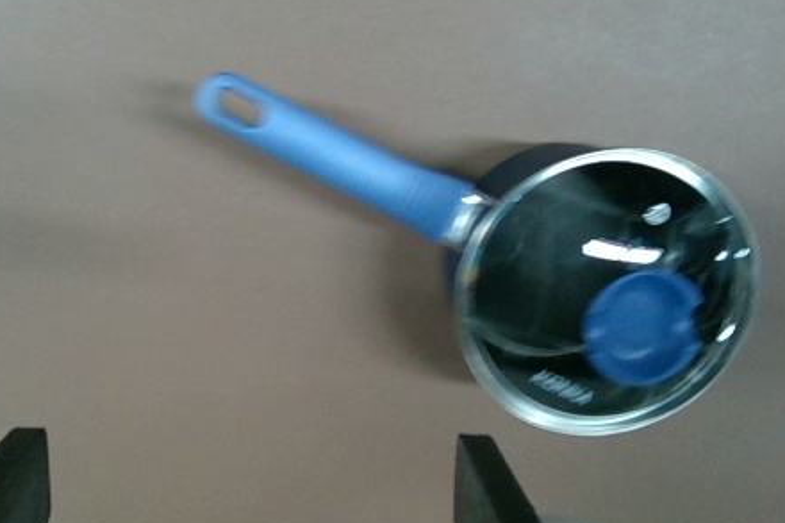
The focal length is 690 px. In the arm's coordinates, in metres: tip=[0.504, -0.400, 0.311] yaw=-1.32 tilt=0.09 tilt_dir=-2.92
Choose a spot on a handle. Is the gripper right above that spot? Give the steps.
Handle: at (436, 204)
Where the gripper would land: (282, 221)
Error right in the image ~ 0.087 m
Error up in the image ~ 0.024 m
Image right, in the arm's axes = (cos(yaw), sin(yaw)) = (cos(-1.32), sin(-1.32)) = (0.248, -0.969)
Image up, in the arm's axes = (-sin(yaw), cos(yaw)) = (0.969, 0.248)
Move = error right * image right + error up * image up = 0.087 * (0.248, -0.969) + 0.024 * (0.969, 0.248) = (0.045, -0.078) m
New position = tip + move = (0.504, -0.400) + (0.045, -0.078) = (0.549, -0.478) m
Length of the move = sqrt(0.045**2 + (-0.078)**2) = 0.090 m
Lined up (within 0.02 m)? 0.090 >= 0.02, so no
